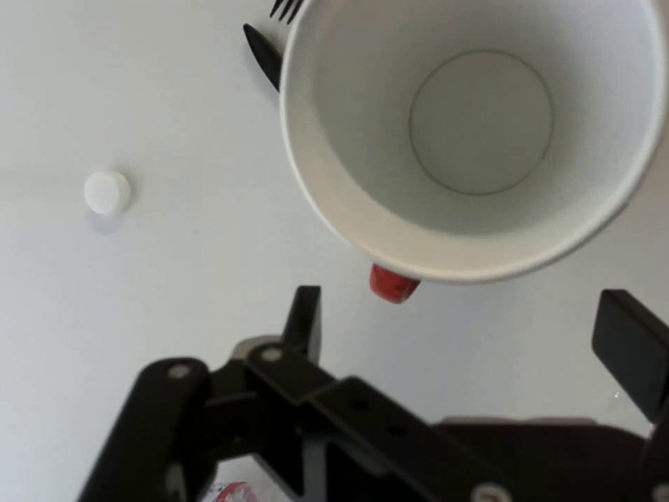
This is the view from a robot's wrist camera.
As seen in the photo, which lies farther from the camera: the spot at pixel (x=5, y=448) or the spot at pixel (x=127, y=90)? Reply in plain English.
Comparing how far the spot at pixel (x=5, y=448) and the spot at pixel (x=127, y=90) are from the camera, the farther is the spot at pixel (x=5, y=448).
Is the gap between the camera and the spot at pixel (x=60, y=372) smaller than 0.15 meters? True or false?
false
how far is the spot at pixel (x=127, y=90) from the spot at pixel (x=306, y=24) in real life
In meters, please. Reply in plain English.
The distance from the spot at pixel (x=306, y=24) to the spot at pixel (x=127, y=90) is 0.229 meters.
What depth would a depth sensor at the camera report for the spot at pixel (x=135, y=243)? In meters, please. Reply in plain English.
Measured from the camera, the spot at pixel (x=135, y=243) is 0.332 meters away.
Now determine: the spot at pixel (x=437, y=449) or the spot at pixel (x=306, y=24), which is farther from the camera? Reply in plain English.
From the camera's viewpoint, the farther of the spot at pixel (x=437, y=449) and the spot at pixel (x=306, y=24) is the spot at pixel (x=306, y=24).
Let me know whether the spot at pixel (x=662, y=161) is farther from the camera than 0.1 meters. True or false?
true
